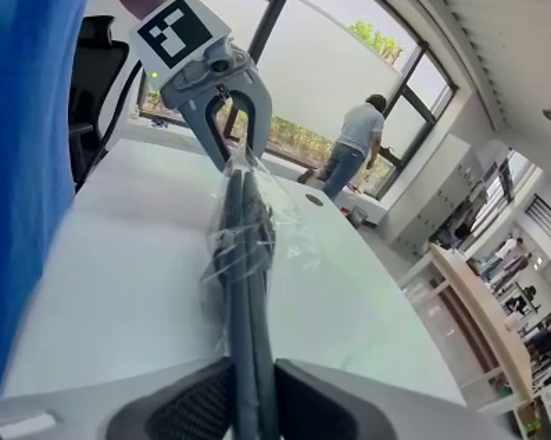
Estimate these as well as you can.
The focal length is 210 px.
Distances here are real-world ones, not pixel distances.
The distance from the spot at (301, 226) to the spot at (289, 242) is 0.08 metres.
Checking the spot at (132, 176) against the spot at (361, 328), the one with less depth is the spot at (361, 328).
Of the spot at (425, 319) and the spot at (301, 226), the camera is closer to the spot at (301, 226).
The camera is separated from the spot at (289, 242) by 0.37 metres.
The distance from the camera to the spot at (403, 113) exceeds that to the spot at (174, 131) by 0.73 metres.
